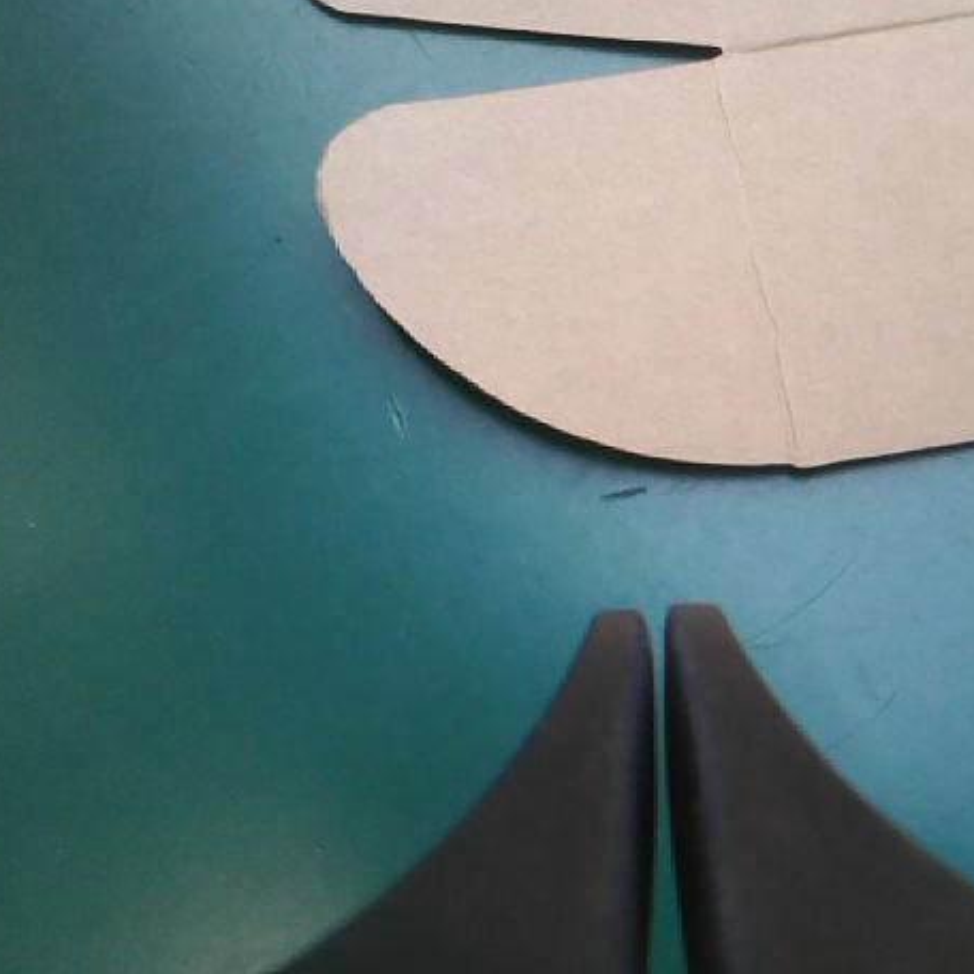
To set a sponge in the opposite half of the image from the part of the bare teal-green table cover at column 186, row 592, should the robot put it in the right or left half? Answer: right
Which side of the image centre is crowded by the bare teal-green table cover at column 186, row 592, left or right? Answer: left
